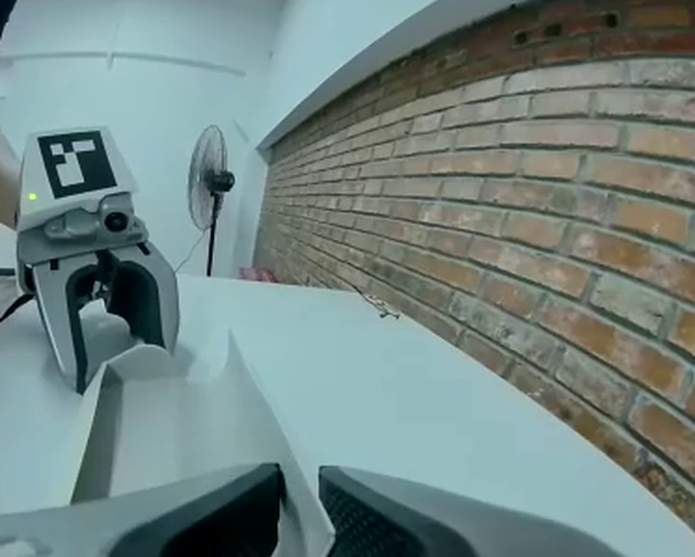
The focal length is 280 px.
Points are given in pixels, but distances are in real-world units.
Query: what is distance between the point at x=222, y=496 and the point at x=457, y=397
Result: Around 11.0 inches
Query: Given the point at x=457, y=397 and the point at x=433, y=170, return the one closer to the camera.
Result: The point at x=457, y=397
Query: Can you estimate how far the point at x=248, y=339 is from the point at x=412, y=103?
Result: Around 32.4 inches
